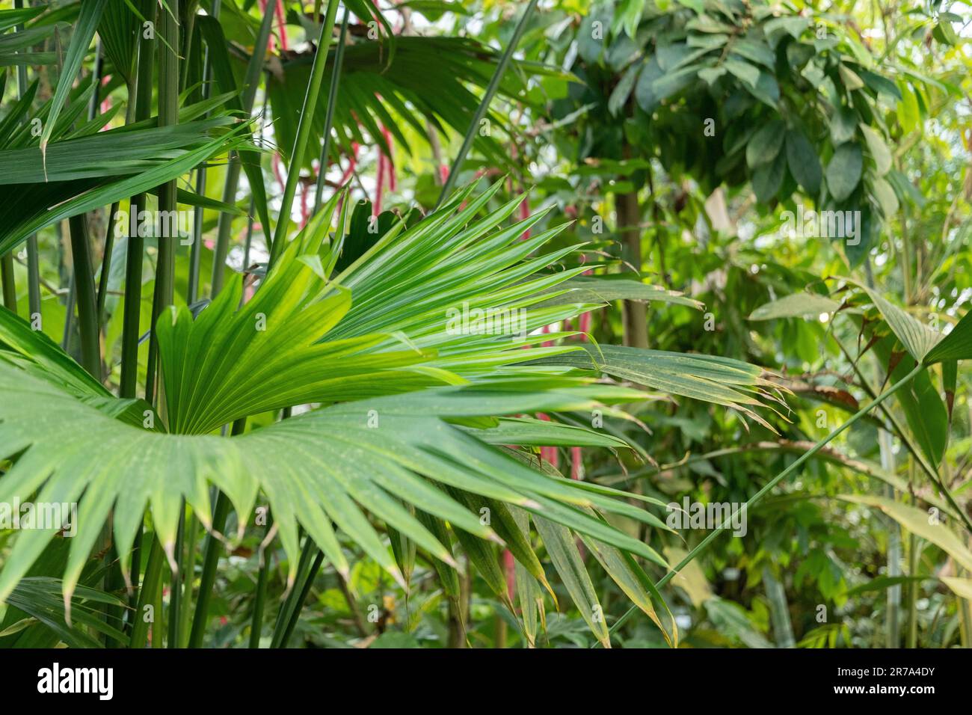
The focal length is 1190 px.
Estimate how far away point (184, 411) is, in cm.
184.3
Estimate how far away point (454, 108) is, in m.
3.077
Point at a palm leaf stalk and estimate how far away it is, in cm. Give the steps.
Location: (773, 484)
Opposite edges: (609, 630), (922, 364)
Size in pixels = sqrt((922 - 609)^2 + (630 - 364)^2) = 411 px
True size ≈ 80.0 cm
Depth = focal length * true size / size in pixels = 1190 * 80.0 / 411 = 231.6 cm
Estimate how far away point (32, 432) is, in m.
1.512
